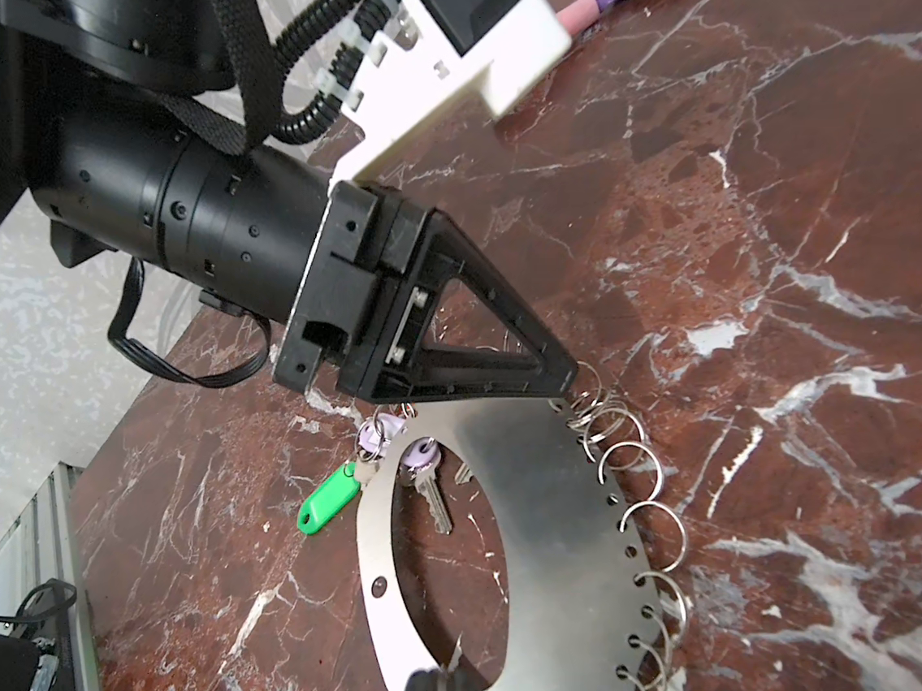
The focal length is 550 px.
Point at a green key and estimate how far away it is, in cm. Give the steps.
Location: (337, 491)
Endpoints: (298, 528), (354, 476)
Size in the image = sqrt((354 - 298)^2 + (528 - 476)^2) = 76 px
Physical size ≈ 4.5 cm
Distance = focal length * physical size / size in the image = 550 * 4.5 / 76 = 32.6 cm
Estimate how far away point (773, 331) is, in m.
0.206
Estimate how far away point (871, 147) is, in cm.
21.9
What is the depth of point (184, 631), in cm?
34.0
